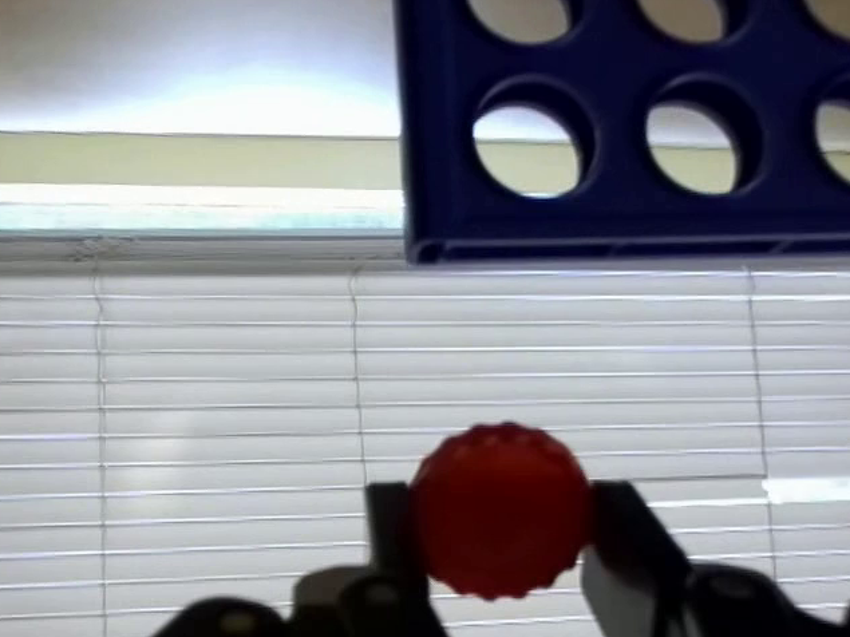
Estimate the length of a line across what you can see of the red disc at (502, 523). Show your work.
True size: about 2.8 cm
Opposite edges: (494, 425), (509, 595)
Size in pixels = sqrt((509 - 494)^2 + (595 - 425)^2) = 171 px
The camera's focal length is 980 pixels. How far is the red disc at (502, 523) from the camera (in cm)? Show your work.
Distance from the camera = focal length * true size / size in pixels = 980 * 2.8 / 171 = 16.0 cm
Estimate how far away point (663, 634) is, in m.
0.13
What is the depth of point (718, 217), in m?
0.20
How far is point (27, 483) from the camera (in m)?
0.71
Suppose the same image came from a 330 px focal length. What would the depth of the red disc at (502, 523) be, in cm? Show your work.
Distance from the camera = focal length * true size / size in pixels = 330 * 2.8 / 171 = 5.4 cm
